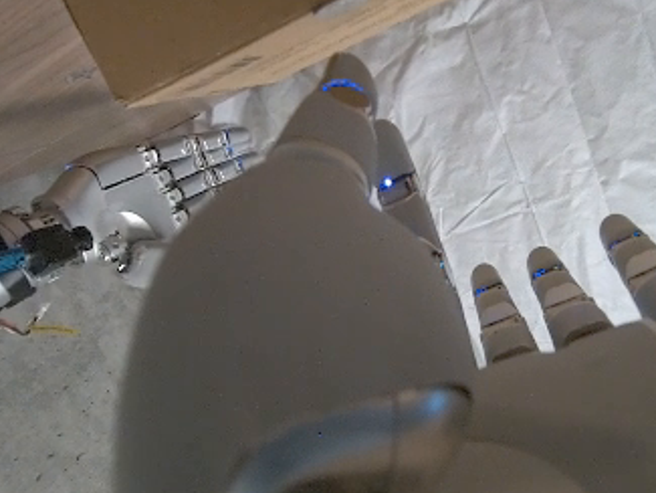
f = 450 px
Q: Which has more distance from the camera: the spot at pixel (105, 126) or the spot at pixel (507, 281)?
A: the spot at pixel (507, 281)
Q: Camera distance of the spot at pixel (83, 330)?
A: 89.3 centimeters
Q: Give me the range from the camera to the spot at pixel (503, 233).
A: 75.7 centimeters
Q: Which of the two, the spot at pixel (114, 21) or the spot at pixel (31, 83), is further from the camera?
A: the spot at pixel (31, 83)
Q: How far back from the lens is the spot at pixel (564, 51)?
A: 60.7 centimeters
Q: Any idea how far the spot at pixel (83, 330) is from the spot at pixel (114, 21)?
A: 79.5 centimeters
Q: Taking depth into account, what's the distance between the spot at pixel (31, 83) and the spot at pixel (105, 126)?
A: 29.6 centimeters
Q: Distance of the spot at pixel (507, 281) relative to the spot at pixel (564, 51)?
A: 37.5 centimeters
